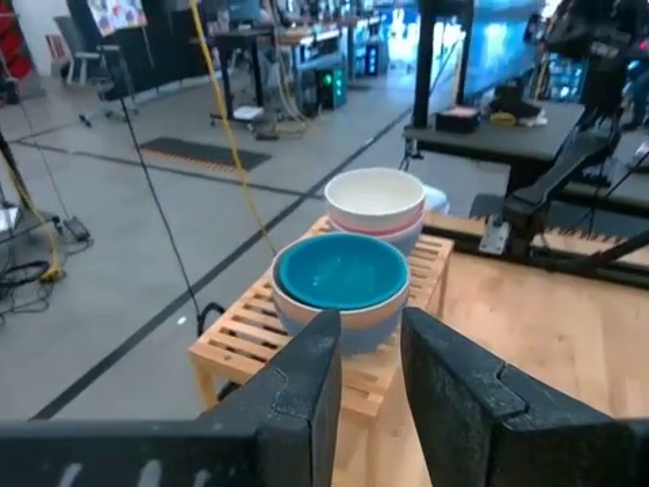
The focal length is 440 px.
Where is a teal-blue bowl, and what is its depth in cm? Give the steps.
Position in the image: (341, 271)
Endpoints: (275, 271), (407, 271)
Size in the image = 407 - 275 = 132 px
True size: about 15.9 cm
Depth = focal length * true size / size in the image = 440 * 15.9 / 132 = 53.0 cm
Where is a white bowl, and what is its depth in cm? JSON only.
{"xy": [375, 195], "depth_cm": 70.9}
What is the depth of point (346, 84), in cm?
574.9
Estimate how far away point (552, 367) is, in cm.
73.3
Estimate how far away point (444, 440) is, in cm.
7.7
